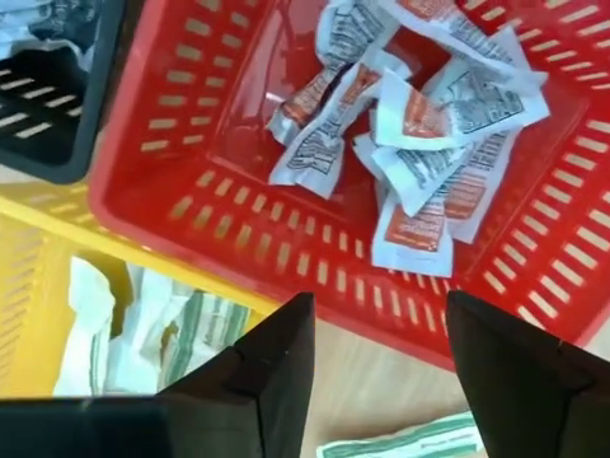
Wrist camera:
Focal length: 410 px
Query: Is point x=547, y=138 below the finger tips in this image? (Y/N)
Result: N
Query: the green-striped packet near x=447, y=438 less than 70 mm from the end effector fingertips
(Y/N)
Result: N
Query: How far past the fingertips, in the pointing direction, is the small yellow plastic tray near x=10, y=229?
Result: ~3.2 cm
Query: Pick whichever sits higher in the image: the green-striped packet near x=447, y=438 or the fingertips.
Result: The fingertips
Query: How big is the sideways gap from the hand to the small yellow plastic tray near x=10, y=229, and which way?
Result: Left by 12.1 cm
